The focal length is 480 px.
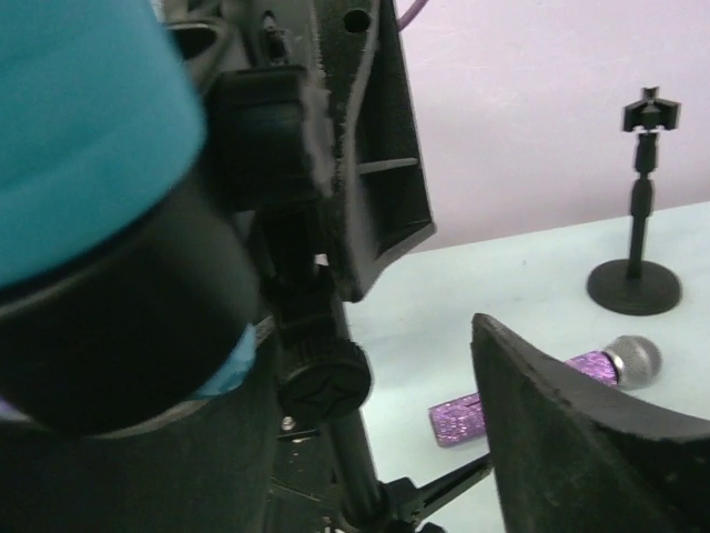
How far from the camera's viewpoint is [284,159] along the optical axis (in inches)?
3.20

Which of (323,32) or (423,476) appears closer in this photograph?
(323,32)

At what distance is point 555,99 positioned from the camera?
2.361 feet

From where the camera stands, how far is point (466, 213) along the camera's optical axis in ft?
2.688

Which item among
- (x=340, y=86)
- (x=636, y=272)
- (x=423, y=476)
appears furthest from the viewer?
(x=636, y=272)

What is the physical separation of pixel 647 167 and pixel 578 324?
196 millimetres

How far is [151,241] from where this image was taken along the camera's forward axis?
0.204 feet

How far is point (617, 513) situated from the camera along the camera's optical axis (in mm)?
58

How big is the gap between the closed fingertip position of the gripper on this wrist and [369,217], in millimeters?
42

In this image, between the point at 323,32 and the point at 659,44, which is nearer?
the point at 323,32

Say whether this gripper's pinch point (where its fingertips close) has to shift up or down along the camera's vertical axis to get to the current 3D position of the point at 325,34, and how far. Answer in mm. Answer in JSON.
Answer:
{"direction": "up", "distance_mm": 78}

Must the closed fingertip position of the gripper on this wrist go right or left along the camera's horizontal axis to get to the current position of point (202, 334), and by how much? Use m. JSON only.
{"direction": "left", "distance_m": 0.031}

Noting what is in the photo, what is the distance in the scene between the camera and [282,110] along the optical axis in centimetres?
8.0

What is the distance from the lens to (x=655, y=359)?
0.448 meters

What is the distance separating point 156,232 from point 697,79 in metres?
0.893

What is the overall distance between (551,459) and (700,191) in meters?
0.933

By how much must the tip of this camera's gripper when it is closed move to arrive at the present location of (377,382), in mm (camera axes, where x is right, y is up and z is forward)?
(19, -118, 407)

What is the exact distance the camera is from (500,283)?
2.197 ft

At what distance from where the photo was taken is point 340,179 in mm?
94

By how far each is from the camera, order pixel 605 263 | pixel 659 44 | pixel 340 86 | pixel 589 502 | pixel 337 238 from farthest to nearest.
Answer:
pixel 659 44
pixel 605 263
pixel 340 86
pixel 337 238
pixel 589 502

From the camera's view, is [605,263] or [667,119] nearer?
[667,119]

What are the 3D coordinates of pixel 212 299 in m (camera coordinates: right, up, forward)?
(-0.021, -0.005, 0.073)

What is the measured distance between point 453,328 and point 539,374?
0.529 m

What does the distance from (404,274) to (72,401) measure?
68.8 cm

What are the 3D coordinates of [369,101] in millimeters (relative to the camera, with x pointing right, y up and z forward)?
(5, 51, 147)

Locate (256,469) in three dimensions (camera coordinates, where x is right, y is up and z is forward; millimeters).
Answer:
(-22, -45, 107)

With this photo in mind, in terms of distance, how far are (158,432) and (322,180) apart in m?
0.047
